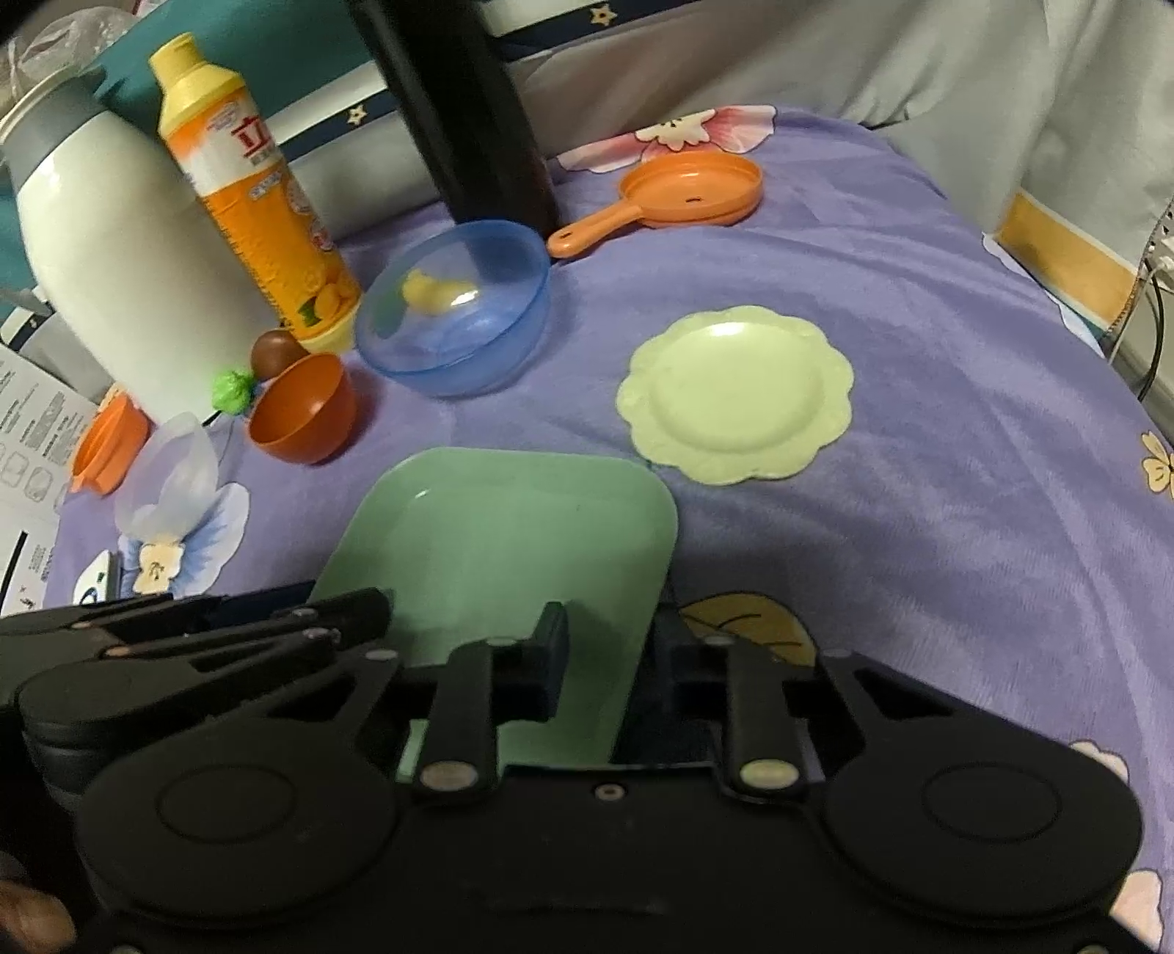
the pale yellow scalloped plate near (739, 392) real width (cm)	10.0
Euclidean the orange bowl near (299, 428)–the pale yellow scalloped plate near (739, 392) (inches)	8.1
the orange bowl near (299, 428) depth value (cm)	23.4
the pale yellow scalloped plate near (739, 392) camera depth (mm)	220
